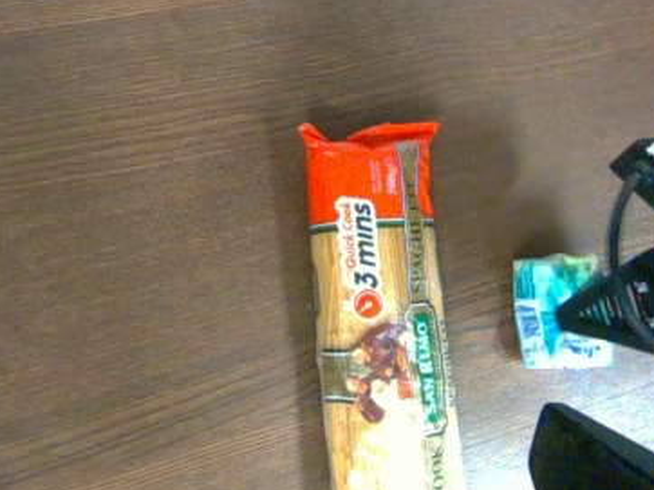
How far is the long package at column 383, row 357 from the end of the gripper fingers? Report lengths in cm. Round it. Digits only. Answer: 27
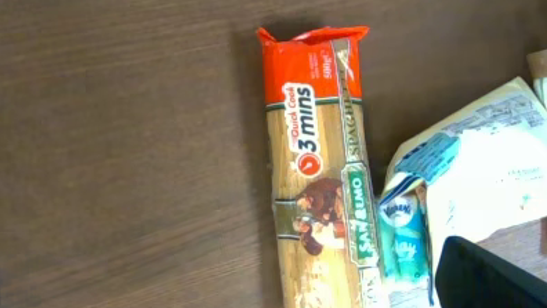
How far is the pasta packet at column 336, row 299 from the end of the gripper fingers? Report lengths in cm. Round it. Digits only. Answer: 29
